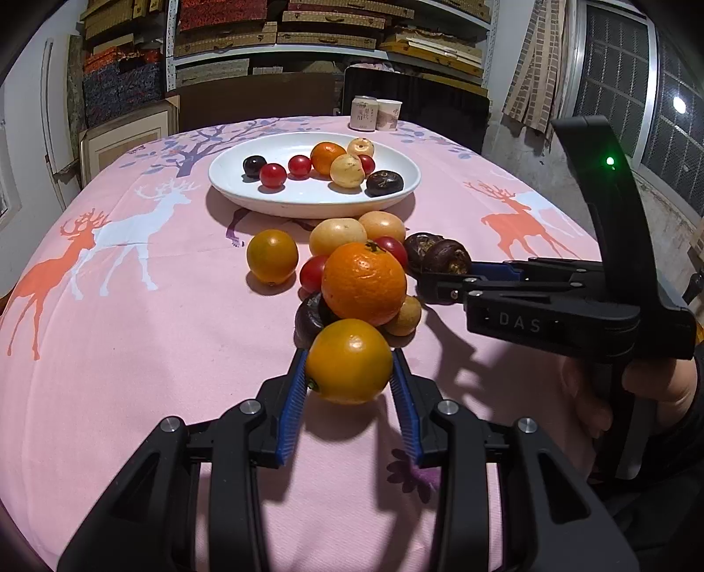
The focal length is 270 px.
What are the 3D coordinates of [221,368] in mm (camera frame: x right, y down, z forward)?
(-72, 45, 138)

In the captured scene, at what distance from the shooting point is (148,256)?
0.195m

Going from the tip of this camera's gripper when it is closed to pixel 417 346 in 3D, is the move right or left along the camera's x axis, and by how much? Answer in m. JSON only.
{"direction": "right", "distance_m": 0.044}

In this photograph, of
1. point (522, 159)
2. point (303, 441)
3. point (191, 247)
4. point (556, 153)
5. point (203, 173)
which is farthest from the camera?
point (522, 159)

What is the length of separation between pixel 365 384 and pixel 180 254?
196mm

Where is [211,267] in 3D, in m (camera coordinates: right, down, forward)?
(-0.109, -0.018, 0.196)

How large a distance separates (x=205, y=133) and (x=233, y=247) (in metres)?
0.525

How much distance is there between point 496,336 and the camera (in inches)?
4.14

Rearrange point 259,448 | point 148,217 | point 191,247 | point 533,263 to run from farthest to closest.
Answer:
point 148,217 > point 191,247 > point 533,263 > point 259,448

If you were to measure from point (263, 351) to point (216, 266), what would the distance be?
0.090 m

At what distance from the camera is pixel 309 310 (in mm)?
148

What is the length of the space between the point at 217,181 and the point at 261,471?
0.265 metres

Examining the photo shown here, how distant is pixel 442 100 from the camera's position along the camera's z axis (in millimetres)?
1246

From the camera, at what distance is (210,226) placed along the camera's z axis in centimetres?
23.7

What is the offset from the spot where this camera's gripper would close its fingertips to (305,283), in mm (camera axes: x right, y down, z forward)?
(-28, -39, 46)

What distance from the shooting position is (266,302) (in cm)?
17.9

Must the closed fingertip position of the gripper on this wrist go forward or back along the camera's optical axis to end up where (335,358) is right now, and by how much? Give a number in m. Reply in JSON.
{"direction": "back", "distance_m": 0.031}

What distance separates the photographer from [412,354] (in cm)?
15.9

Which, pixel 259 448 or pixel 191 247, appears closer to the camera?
pixel 259 448

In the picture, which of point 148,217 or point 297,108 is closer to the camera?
point 148,217

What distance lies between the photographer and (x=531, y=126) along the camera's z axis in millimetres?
1048

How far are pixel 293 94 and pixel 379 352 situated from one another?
1481 mm

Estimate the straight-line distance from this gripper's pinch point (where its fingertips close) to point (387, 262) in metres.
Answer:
0.052

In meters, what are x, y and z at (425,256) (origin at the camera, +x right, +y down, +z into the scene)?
(0.056, -0.024, 0.188)

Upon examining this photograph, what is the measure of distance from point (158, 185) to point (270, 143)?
18.2 centimetres

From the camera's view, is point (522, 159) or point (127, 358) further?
point (522, 159)

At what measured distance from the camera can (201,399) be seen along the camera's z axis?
121 mm
